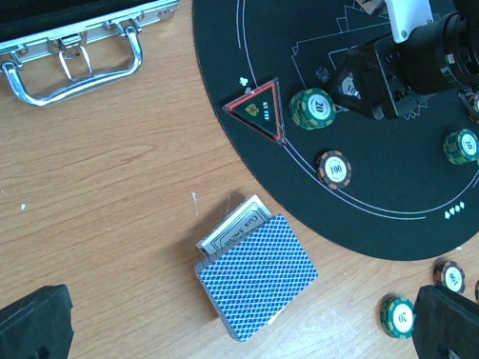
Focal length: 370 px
How far should the jaws open to grab the blue-backed card deck @ (x=253, y=277)? (in meters) Return JSON. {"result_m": 0.086}
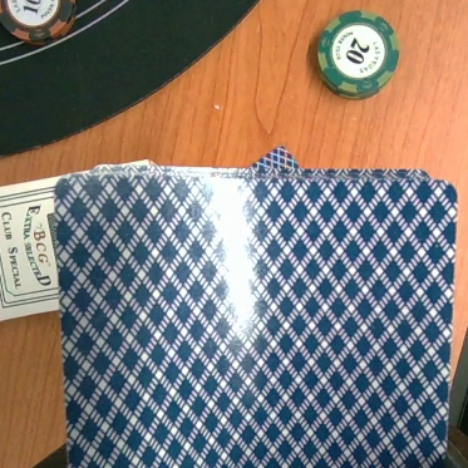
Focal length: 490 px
How far should the jaws open to grab the green chip @ (x=360, y=48)? (in meters) Return JSON. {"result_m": 0.042}
